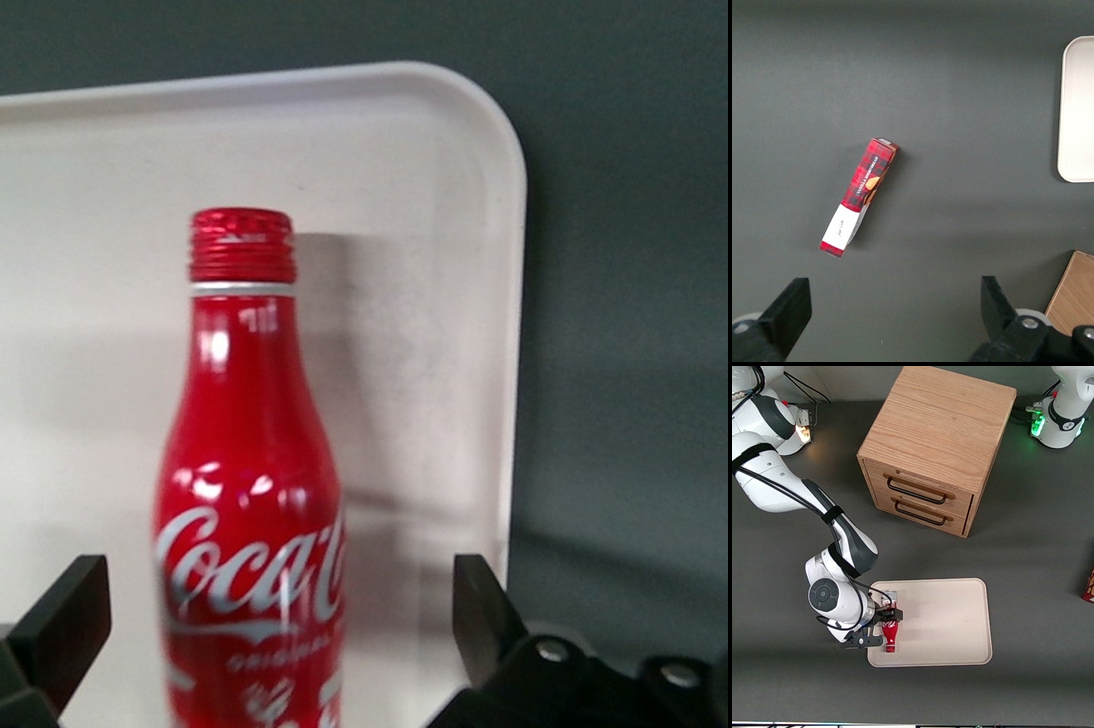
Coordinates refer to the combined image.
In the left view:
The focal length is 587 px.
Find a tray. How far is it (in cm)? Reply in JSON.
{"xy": [2, 303], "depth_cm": 21.0}
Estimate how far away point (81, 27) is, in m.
0.196
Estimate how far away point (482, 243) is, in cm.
17.1
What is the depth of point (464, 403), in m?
0.176
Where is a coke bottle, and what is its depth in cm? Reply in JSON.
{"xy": [252, 518], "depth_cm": 14.1}
